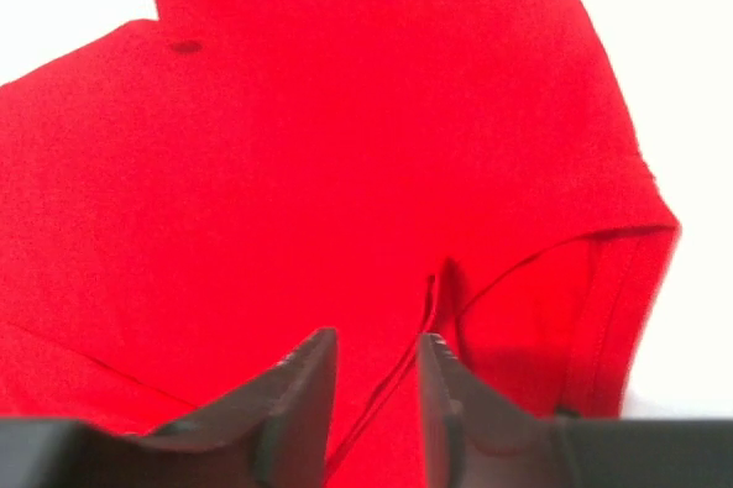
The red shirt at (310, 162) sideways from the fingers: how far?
38mm left to line up with the red shirt at (310, 162).

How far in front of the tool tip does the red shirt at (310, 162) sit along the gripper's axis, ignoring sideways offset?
Roughly 125mm.

